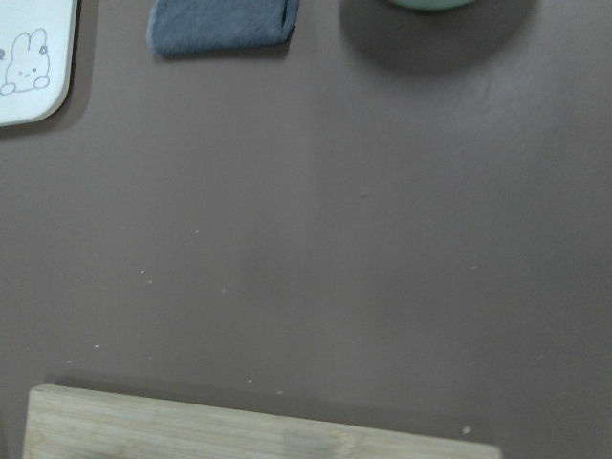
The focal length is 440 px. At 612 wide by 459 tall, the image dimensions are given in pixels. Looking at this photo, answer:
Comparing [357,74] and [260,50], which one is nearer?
[357,74]

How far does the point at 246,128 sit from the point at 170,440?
0.746 ft

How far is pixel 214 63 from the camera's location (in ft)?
1.167

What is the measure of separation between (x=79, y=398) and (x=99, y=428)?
0.028m

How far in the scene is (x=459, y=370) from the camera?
27.0 cm

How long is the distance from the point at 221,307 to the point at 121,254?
0.324ft

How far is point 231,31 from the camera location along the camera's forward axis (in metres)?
0.345

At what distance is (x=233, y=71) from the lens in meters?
0.349

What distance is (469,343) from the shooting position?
270 mm

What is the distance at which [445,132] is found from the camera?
0.294 m

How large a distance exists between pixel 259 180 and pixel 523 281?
0.622 ft

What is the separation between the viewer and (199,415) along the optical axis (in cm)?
29.4

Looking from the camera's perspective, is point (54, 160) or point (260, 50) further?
point (54, 160)

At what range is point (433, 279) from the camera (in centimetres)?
28.2

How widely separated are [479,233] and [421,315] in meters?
0.063

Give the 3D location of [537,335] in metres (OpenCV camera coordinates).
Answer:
(0.136, 0.063, 0.260)

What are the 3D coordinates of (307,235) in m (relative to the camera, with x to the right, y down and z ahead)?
(0.000, 0.005, 0.311)

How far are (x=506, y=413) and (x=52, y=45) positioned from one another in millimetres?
475

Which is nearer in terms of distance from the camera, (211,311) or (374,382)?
(374,382)

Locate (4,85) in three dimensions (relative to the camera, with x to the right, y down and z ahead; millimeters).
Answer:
(-289, -136, 419)

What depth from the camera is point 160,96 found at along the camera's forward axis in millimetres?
366

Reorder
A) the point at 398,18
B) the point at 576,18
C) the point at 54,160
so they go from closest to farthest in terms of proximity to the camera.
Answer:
the point at 576,18 < the point at 398,18 < the point at 54,160

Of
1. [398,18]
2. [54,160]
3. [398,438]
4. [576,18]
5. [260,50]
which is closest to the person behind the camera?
[398,438]
